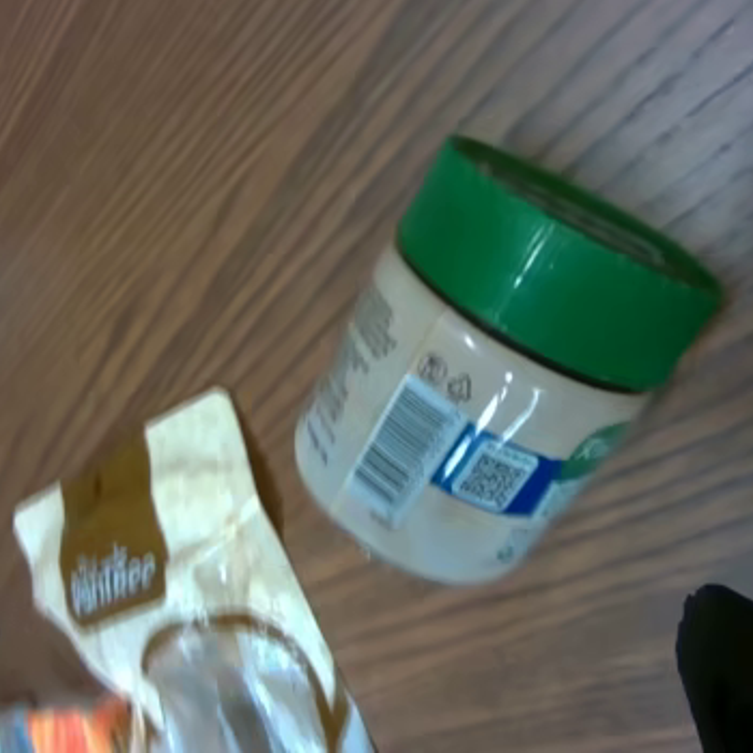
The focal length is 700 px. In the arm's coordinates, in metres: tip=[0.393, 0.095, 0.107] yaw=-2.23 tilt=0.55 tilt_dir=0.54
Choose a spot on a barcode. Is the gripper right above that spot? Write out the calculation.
Barcode: at (420, 427)
Where the gripper would land: (484, 482)
Error right in the image ≈ -0.012 m
Error up in the image ≈ 0.011 m
Image right, in the arm's axes = (cos(yaw), sin(yaw)) = (cos(-2.23), sin(-2.23)) = (-0.612, -0.790)
Image up, in the arm's axes = (-sin(yaw), cos(yaw)) = (0.790, -0.612)
Move = error right * image right + error up * image up = -0.012 * (-0.612, -0.790) + 0.011 * (0.790, -0.612) = (0.016, 0.003) m
Goal = tip + move = (0.393, 0.095) + (0.016, 0.003) = (0.409, 0.098) m
Distance to move = sqrt(0.016^2 + 0.003^2) = 0.016 m
Lined up (within 0.02 m)? 0.016 < 0.02, so yes
